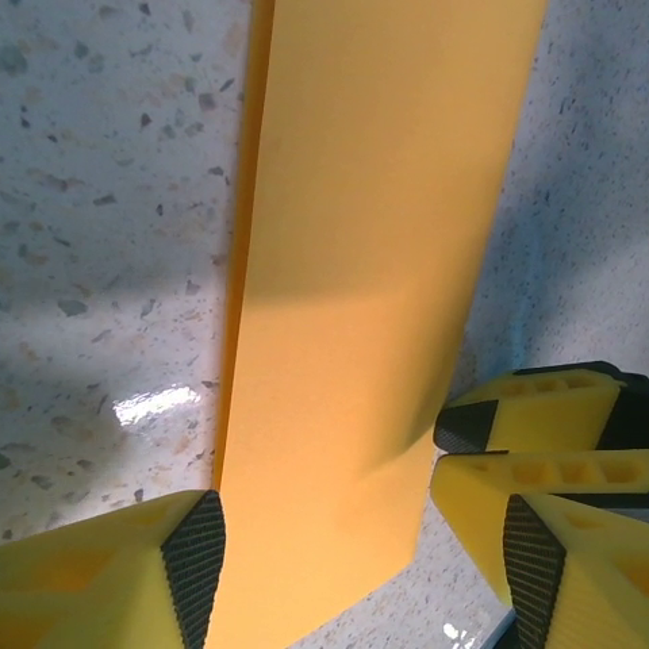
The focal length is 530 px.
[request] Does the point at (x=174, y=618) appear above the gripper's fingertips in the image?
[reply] no
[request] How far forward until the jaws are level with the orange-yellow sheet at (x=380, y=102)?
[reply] around 6.2 centimeters
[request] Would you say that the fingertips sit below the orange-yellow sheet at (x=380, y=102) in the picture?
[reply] yes
